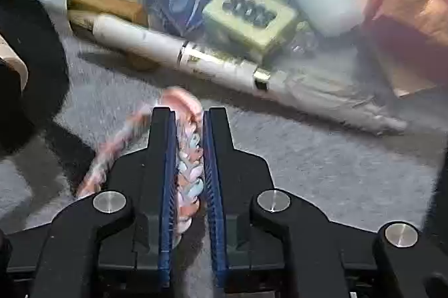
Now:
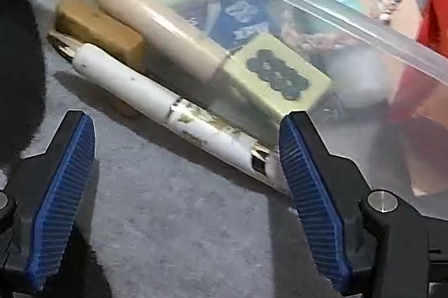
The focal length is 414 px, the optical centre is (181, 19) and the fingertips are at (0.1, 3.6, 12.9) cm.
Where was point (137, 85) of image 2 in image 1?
[149, 39]
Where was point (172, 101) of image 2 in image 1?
[180, 46]
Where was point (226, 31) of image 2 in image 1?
out of view
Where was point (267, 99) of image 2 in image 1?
[243, 31]
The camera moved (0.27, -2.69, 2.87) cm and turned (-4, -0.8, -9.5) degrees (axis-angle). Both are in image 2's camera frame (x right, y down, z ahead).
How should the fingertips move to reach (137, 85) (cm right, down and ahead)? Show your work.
In image 1: (149, 39)
Lens distortion: small
Without the rotation = (149, 39) rotated by (4, 0.8, 9.5) degrees = (154, 5)
Shift in y = 5 - 85 = -80 px
Pixels from centre = 5 - 19 = -14 px
Depth = (focal length * move down - pixels from centre * move ahead) / shift = (414 * (-2.69) - (-14) * 2.87) / (-80) = (-1113.66 - (-40.18)) / (-80) = -1073.48 / (-80) = 13.4 cm
Right of the camera = (x - centre x) * depth / focal length = (137 - 181) * 13.4 / 414 = -1.4 cm
Down from the camera = (y - centre y) * depth / focal length = (85 - 19) * 13.4 / 414 = 2.1 cm
Offset = (right, down, depth) - fingertips = (-1.4, 2.1, 13.4) - (0.1, 3.6, 12.9) = (-1.5, -1.5, 0.5) cm
Between the fingers? maybe
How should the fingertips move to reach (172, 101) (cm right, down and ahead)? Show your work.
In image 1: (180, 46)
Lens distortion: small
Without the rotation = (180, 46) rotated by (4, 0.8, 9.5) degrees = (184, 17)
Shift in y = 17 - 101 = -84 px
Pixels from centre = 17 - 19 = -2 px
Depth = (focal length * move down - pixels from centre * move ahead) / shift = (414 * (-2.69) - (-2) * 2.87) / (-84) = (-1113.66 - (-5.74)) / (-84) = -1107.92 / (-84) = 13.2 cm
Right of the camera = (x - centre x) * depth / focal length = (172 - 181) * 13.2 / 414 = -0.3 cm
Down from the camera = (y - centre y) * depth / focal length = (101 - 19) * 13.2 / 414 = 2.6 cm
Offset = (right, down, depth) - fingertips = (-0.3, 2.6, 13.2) - (0.1, 3.6, 12.9) = (-0.4, -1.0, 0.3) cm
Between the fingers? yes
